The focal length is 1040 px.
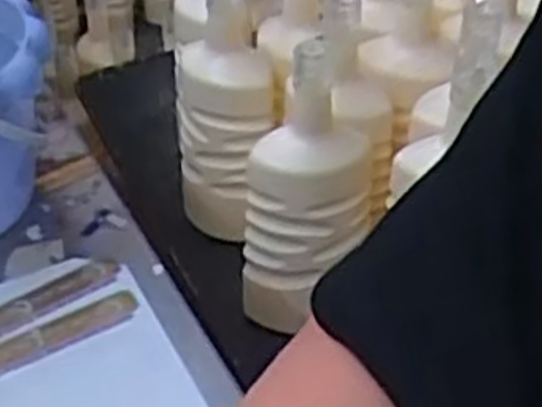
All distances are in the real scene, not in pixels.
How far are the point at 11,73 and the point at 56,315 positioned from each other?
13.3 cm

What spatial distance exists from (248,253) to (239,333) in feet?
0.32

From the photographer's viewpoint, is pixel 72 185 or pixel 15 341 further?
pixel 72 185

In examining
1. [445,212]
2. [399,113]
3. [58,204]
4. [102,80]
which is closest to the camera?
[445,212]

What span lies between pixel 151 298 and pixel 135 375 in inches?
2.22

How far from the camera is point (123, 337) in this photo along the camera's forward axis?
0.55 metres

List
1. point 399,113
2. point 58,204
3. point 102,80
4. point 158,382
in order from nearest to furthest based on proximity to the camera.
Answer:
point 158,382 → point 58,204 → point 399,113 → point 102,80

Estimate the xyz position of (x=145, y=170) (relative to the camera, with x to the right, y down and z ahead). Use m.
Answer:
(-0.137, -0.035, 1.125)

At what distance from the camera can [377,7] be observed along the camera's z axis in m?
0.92

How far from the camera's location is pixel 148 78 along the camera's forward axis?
1.31 m

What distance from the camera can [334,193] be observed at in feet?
2.67

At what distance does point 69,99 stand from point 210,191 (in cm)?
54.7

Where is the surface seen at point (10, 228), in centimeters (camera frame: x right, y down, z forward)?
(-15.6, 1.5, 61.3)

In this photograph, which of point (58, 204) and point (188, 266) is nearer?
point (58, 204)

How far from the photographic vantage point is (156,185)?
3.705 feet

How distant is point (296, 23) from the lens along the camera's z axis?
0.97 m

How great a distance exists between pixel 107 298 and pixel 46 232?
7.1cm

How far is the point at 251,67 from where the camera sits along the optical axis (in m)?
0.94

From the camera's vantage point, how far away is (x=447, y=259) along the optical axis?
37.7 centimetres

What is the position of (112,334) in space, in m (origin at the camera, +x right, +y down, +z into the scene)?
(-0.086, 0.071, 0.555)

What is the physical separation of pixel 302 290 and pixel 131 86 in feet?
1.64

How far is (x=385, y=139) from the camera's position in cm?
88.1

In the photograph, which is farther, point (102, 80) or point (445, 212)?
point (102, 80)
